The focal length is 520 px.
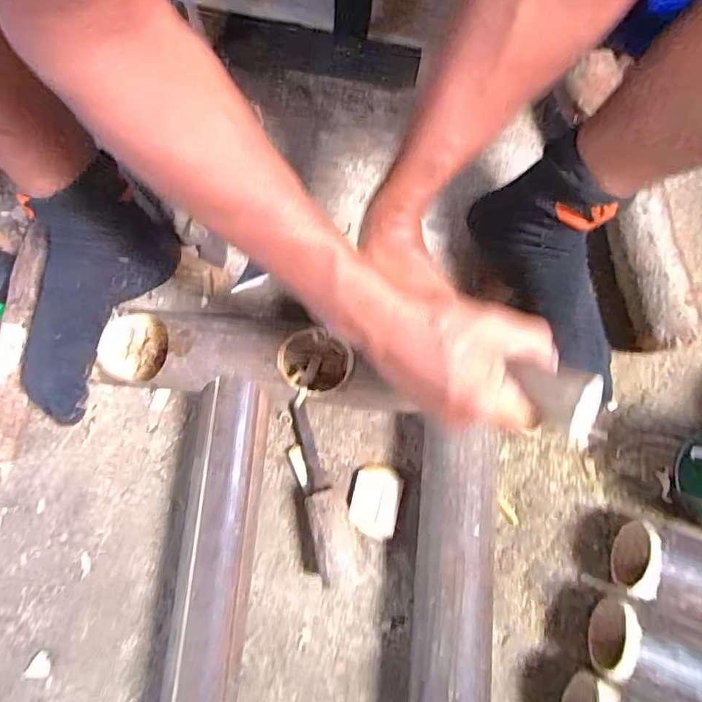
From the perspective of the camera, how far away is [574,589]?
0.506m

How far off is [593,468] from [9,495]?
56.9 centimetres

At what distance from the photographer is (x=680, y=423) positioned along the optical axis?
0.528 m

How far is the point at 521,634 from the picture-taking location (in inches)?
19.75

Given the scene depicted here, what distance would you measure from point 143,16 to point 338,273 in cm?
17.0

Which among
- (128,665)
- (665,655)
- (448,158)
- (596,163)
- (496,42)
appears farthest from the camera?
(128,665)

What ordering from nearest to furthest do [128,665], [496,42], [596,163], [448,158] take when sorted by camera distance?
[496,42] → [448,158] → [596,163] → [128,665]

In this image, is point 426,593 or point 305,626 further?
point 305,626

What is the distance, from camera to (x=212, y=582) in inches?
17.64

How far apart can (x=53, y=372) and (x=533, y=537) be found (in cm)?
45.7

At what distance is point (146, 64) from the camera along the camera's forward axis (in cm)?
25.0

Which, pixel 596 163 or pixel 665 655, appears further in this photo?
pixel 665 655

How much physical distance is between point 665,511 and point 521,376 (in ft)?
0.956

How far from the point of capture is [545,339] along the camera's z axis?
1.103 feet

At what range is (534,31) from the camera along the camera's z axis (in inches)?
11.72

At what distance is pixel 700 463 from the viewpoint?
476 mm

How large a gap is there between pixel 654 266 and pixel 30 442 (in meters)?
0.623

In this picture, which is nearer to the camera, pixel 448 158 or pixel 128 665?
pixel 448 158

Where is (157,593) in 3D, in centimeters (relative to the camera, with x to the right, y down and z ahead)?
(-18.4, 22.7, 50.2)

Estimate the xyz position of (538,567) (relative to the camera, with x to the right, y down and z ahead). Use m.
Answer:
(0.171, 0.198, 0.510)

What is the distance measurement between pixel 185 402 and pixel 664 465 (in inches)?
18.40

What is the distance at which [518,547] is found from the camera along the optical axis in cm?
51.4

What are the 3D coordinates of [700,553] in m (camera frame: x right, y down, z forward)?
(0.288, 0.165, 0.463)
